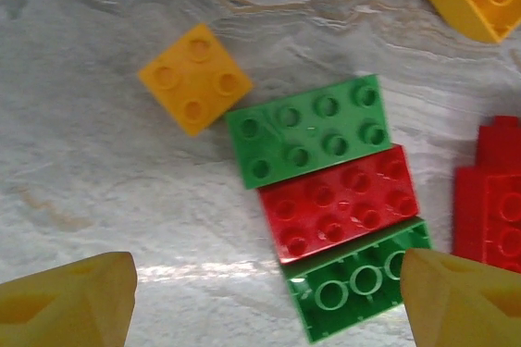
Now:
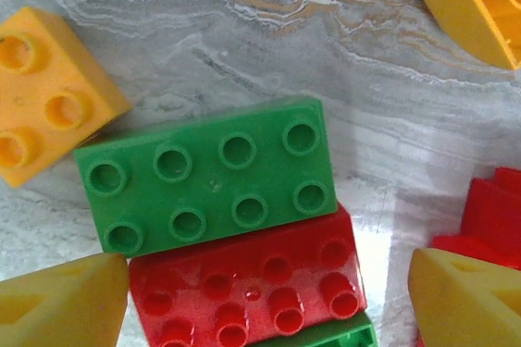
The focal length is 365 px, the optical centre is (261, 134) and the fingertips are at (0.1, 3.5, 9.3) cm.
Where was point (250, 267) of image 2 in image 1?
[342, 186]
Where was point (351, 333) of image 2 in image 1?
[412, 228]
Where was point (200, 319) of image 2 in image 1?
[312, 224]
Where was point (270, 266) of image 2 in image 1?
[355, 185]
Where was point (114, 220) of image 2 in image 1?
[254, 157]
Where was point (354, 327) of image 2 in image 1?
[414, 223]
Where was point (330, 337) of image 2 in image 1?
[399, 231]
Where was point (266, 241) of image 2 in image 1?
[351, 167]
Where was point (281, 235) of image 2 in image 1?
[361, 163]
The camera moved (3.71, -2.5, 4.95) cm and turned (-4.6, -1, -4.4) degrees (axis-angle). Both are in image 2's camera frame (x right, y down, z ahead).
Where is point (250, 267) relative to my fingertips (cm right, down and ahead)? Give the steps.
Match in image 1: (342, 186)
Lens distortion: small
Corrected for the turn = (342, 186) rotated by (4.6, 1, 4.4) degrees = (345, 163)
Parallax in y = 163 − 267 = -104 px
Pixels from centre = 163 − 134 = 29 px
Depth = (focal length × move down − pixels from centre × move ahead) ÷ parallax = (365 × (-2.5) − 29 × 4.95) ÷ (-104) = (-912.5 − 143.55) ÷ (-104) = -1056.05 ÷ (-104) = 10.2 cm
Right of the camera = (x − centre x) × depth ÷ focal length = (250 − 261) × 10.2 ÷ 365 = -0.3 cm
Down from the camera = (y − centre y) × depth ÷ focal length = (267 − 134) × 10.2 ÷ 365 = 3.7 cm
From the fingertips = (right, down, depth) − fingertips = (-0.3, 3.7, 10.2) − (0.1, 3.5, 9.3) = (-0.4, 0.2, 0.9) cm
Would the fingertips close on that exact spot? maybe
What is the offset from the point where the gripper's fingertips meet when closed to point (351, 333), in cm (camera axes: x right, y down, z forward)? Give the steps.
Match in image 1: (412, 228)
Lens distortion: small
Corrected for the turn = (412, 228) rotated by (4.6, 1, 4.4) degrees = (410, 209)
Parallax in y = 209 − 333 = -124 px
Pixels from centre = 209 − 134 = 75 px
Depth = (focal length × move down − pixels from centre × move ahead) ÷ parallax = (365 × (-2.5) − 75 × 4.95) ÷ (-124) = (-912.5 − 371.25) ÷ (-124) = -1283.75 ÷ (-124) = 10.4 cm
Right of the camera = (x − centre x) × depth ÷ focal length = (351 − 261) × 10.4 ÷ 365 = 2.6 cm
Down from the camera = (y − centre y) × depth ÷ focal length = (333 − 134) × 10.4 ÷ 365 = 5.7 cm
From the fingertips = (right, down, depth) − fingertips = (2.6, 5.7, 10.4) − (0.1, 3.5, 9.3) = (2.5, 2.2, 1.1) cm
Would the fingertips close on that exact spot? no
